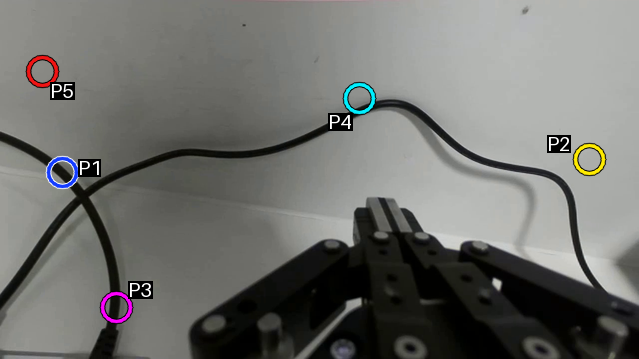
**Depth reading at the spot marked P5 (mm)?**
around 267 millimetres

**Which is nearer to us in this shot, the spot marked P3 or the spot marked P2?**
the spot marked P3

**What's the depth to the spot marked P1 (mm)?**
around 278 millimetres

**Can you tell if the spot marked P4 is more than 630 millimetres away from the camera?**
nope

